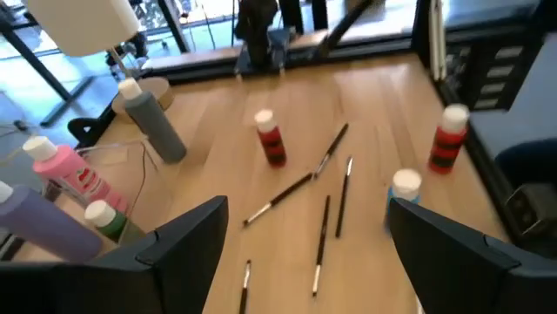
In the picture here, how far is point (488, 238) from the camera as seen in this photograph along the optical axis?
7.2 centimetres

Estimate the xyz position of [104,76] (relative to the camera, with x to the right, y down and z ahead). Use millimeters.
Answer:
(-1837, -868, 2912)

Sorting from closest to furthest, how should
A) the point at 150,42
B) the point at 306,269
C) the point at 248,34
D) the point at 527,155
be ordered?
the point at 306,269
the point at 527,155
the point at 248,34
the point at 150,42

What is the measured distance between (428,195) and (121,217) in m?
0.410

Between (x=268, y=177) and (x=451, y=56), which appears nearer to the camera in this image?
(x=268, y=177)

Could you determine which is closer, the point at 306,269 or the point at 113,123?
the point at 306,269

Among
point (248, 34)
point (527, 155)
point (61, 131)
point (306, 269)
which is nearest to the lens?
point (306, 269)

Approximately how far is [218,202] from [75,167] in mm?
381

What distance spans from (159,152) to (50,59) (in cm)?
408.4

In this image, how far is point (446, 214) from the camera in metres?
0.360

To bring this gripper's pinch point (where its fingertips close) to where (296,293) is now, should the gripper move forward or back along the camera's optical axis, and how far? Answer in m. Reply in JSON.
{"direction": "forward", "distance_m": 0.221}

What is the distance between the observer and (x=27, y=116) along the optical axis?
8.467 feet

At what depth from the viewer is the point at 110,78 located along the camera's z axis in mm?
2874

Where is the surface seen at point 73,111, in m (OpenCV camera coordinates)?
(-1.881, -0.439, 2.528)

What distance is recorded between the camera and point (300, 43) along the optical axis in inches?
27.98

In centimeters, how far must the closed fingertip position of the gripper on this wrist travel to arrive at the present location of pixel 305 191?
32.0

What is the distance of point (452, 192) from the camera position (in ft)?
1.246

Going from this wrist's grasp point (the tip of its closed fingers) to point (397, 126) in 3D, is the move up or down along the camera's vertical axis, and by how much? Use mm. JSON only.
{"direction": "up", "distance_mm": 77}

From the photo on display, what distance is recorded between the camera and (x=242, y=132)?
1.807 feet

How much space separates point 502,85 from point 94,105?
2.918 metres

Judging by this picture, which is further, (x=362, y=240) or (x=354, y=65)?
(x=354, y=65)

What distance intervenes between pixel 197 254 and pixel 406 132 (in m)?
0.460

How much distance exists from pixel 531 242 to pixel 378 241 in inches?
6.34

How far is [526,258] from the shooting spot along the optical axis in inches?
2.43

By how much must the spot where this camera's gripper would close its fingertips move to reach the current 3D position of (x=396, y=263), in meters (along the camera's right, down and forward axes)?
(0.126, 0.104, 0.222)

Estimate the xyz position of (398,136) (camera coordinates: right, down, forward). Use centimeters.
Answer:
(19.4, -3.9, 46.7)

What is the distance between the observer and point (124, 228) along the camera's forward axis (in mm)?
366
